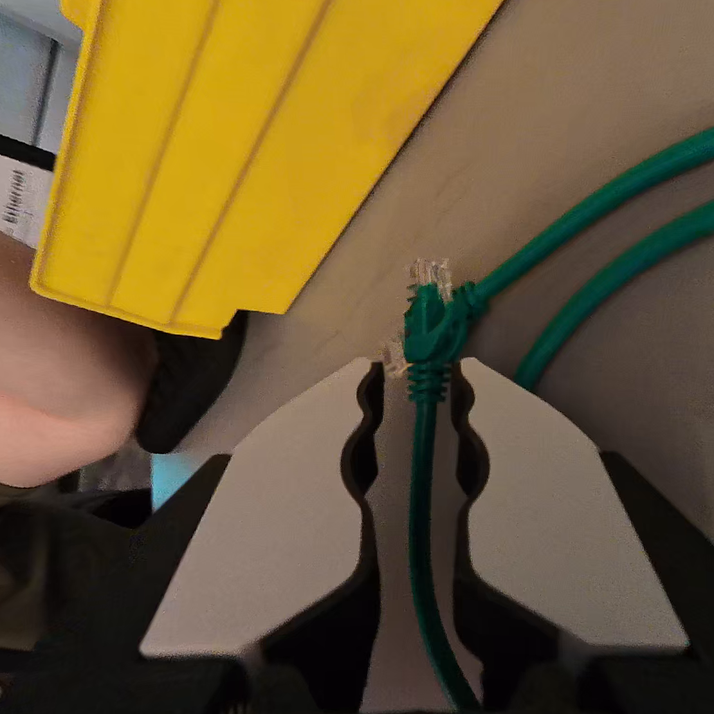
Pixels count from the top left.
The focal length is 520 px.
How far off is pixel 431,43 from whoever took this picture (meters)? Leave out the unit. 0.172
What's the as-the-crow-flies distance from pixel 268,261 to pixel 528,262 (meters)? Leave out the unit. 0.126
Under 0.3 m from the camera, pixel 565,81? Yes.
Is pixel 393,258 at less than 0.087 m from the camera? No.
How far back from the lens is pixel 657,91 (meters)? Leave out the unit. 0.120
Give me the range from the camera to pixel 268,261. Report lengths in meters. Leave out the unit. 0.232
